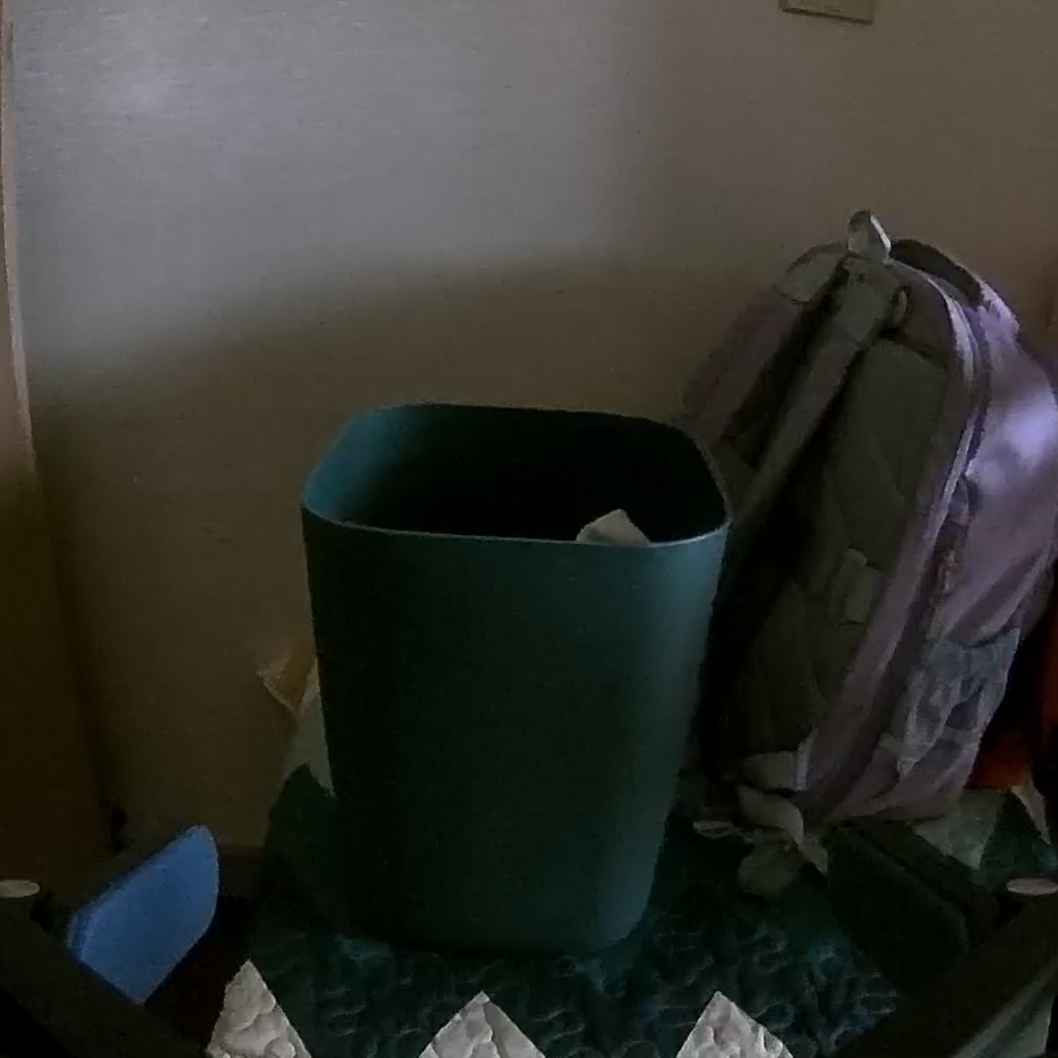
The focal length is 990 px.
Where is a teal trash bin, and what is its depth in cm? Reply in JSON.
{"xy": [509, 672], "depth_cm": 47.0}
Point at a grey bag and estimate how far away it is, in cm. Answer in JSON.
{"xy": [897, 447], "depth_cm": 58.0}
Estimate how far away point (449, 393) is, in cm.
84.6
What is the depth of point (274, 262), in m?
0.783
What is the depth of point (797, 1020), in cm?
53.4
